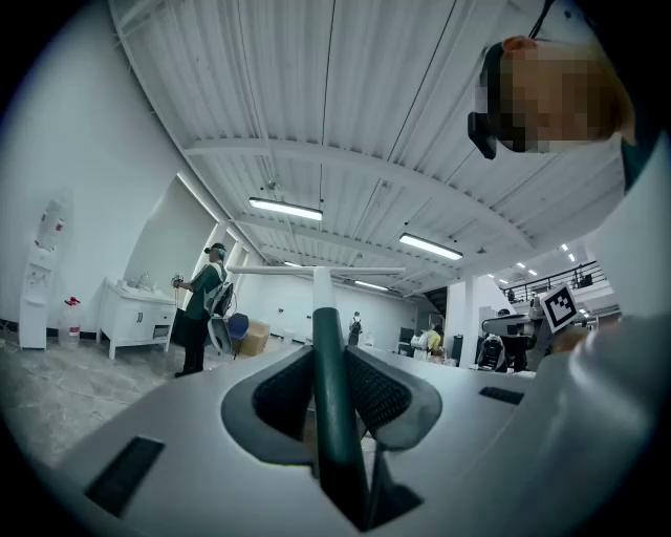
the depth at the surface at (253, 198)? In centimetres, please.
217.2
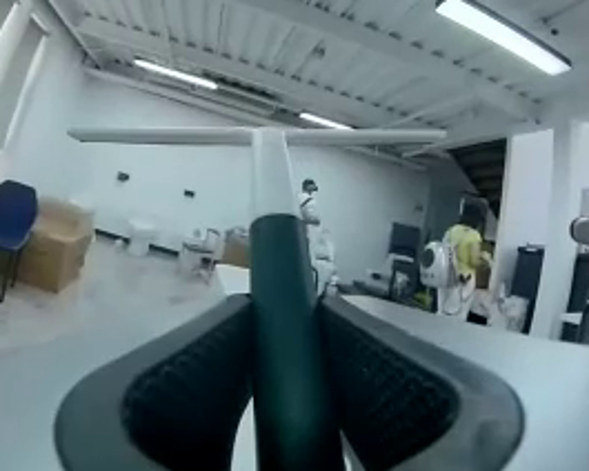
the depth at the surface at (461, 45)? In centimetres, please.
248.9
